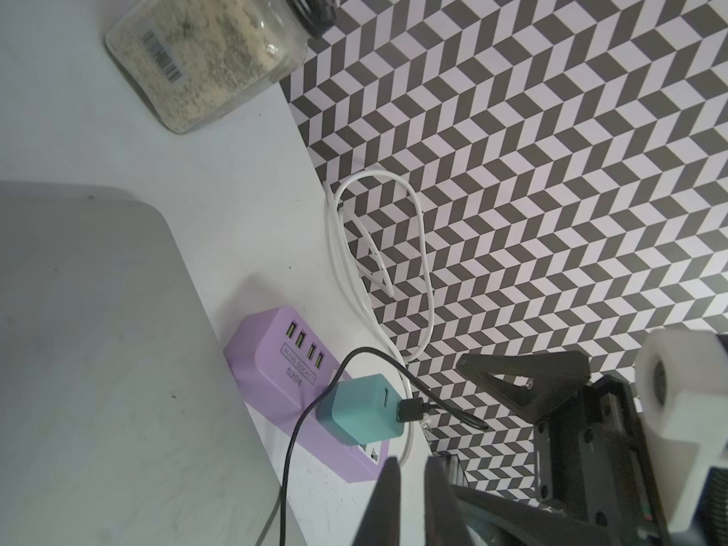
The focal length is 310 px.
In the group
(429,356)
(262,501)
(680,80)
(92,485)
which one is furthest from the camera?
(429,356)

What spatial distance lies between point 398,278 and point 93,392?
36.1 centimetres

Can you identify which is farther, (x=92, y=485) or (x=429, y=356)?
(x=429, y=356)

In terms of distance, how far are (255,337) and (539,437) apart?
0.196 m

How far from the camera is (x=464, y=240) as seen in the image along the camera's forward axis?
408 mm

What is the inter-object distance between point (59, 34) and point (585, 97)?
0.428m

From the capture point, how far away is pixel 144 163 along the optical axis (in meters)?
0.193

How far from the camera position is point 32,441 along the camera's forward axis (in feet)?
0.372

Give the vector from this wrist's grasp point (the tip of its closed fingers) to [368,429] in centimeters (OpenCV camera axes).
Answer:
(-0.5, 4.3, 10.8)

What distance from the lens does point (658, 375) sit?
0.111 meters

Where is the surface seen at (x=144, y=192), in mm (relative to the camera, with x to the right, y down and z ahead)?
(-123, -42, 189)

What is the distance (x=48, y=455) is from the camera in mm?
115

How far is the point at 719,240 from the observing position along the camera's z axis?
31.8cm

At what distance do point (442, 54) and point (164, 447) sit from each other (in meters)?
0.418

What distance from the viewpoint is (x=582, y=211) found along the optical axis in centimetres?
35.7

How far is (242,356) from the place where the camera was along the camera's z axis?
0.189 meters

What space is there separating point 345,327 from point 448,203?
0.205 metres

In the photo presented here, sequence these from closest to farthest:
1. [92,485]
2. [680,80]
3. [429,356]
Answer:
[92,485] → [680,80] → [429,356]

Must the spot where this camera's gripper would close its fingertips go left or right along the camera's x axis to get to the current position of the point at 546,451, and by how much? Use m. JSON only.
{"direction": "right", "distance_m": 0.106}

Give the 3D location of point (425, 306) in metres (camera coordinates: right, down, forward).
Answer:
(0.096, 0.049, 0.454)

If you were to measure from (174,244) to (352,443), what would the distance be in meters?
0.166

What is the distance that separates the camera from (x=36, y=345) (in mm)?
123

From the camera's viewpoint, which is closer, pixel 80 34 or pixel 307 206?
pixel 80 34

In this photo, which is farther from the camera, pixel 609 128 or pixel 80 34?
pixel 609 128

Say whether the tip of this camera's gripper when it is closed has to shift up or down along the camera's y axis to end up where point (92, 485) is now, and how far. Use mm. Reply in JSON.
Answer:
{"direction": "down", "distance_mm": 20}

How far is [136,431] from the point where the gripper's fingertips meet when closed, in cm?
11.7

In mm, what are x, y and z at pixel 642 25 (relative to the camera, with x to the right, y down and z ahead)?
(276, -231, 288)
